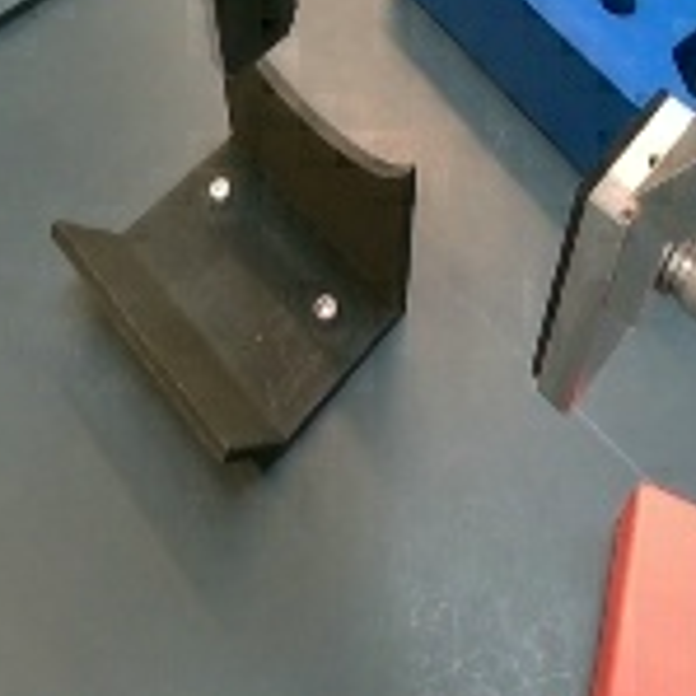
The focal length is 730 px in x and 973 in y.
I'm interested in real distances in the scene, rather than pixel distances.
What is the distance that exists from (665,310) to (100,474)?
26.2 cm

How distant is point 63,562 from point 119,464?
3.7cm

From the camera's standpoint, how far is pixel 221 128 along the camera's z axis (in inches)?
15.38

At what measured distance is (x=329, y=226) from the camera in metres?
0.342

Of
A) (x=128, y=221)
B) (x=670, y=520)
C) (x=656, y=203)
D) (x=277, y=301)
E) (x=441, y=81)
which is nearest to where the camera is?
(x=656, y=203)

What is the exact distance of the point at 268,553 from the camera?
11.65 inches

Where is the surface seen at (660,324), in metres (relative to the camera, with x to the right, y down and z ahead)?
(0.147, -0.008, 0.338)

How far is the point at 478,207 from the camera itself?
36.7 cm

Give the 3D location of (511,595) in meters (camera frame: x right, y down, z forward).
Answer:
(0.064, 0.073, 0.288)

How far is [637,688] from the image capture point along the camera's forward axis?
248 millimetres

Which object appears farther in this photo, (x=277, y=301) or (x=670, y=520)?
(x=277, y=301)

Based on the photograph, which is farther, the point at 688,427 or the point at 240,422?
the point at 688,427

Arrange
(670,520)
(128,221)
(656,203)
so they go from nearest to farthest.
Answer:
(656,203)
(670,520)
(128,221)

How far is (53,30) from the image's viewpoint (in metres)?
0.423

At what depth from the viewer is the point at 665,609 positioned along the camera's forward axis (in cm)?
25.9

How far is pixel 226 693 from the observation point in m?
0.274

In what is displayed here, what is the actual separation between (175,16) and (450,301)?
217mm

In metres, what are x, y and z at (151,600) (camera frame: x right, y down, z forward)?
(-0.077, 0.074, 0.288)

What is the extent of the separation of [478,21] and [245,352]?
191mm

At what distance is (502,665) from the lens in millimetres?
277

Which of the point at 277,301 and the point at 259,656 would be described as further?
the point at 277,301

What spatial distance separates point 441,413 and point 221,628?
0.114 m

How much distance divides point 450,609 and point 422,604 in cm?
1.1
